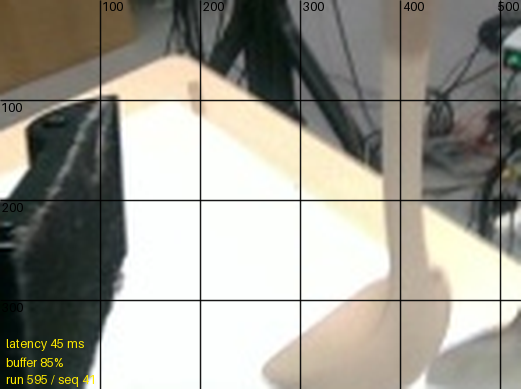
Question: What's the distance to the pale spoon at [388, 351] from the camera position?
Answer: The depth is 294 millimeters.

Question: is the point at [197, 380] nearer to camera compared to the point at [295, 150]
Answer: Yes

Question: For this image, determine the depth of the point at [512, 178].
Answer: Close to 1568 millimeters.

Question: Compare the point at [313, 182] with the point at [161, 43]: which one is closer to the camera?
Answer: Going with the point at [313, 182].

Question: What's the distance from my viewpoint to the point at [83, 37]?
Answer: Maybe 2124 millimeters.

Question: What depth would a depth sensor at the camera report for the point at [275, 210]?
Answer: 608 millimeters from the camera.

